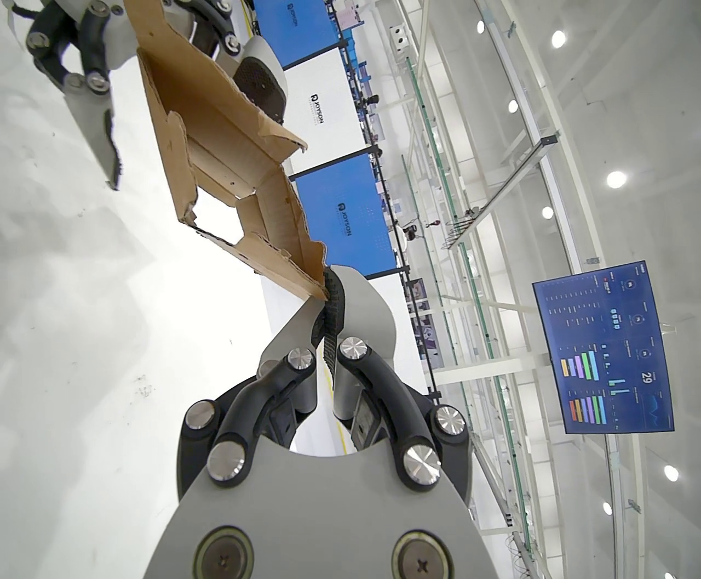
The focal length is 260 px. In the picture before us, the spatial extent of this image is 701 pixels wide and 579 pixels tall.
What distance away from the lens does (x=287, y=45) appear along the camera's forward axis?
2.832 m

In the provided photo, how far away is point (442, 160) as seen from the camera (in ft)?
15.920

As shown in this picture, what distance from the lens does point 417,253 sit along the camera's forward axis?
15.778 feet

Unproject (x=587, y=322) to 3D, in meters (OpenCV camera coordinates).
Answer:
(2.438, 0.435, 2.352)

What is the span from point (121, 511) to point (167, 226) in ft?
1.089

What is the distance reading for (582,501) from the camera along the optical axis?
3753 mm

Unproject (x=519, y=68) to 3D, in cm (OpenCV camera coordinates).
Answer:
(251.7, -281.2, 328.8)

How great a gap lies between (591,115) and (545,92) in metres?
0.632

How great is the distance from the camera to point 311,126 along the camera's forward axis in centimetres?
302.3

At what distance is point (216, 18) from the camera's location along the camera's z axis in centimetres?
15.9

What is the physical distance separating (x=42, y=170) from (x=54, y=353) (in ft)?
0.564

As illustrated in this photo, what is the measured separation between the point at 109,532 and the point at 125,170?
387 millimetres

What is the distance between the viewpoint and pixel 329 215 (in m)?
3.025

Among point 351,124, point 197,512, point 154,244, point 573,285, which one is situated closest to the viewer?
point 197,512

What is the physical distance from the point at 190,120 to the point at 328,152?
316.2 cm

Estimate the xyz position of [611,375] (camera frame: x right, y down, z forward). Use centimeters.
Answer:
(265.1, 93.3, 226.2)

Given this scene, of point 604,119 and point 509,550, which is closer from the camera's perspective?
point 604,119

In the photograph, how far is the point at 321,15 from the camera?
2708 mm

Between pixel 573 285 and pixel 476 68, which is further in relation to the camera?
pixel 476 68

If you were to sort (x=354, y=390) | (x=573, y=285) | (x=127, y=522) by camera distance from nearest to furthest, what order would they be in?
(x=354, y=390) < (x=127, y=522) < (x=573, y=285)

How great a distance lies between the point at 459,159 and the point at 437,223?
1.296 metres

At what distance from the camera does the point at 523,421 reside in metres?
4.438

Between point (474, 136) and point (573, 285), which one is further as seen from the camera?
point (474, 136)
